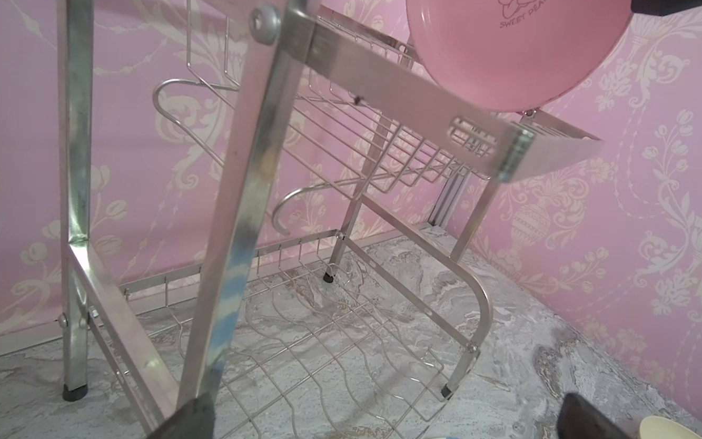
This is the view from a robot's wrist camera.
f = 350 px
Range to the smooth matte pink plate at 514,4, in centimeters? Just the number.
30.7
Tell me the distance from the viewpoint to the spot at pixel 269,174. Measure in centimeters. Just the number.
10.8
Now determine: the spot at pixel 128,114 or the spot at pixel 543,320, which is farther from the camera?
spot at pixel 543,320
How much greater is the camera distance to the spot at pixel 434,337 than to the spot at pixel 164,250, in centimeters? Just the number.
10.0
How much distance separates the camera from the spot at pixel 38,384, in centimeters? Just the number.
32.6
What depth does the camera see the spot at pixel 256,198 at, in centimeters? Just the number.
11.1
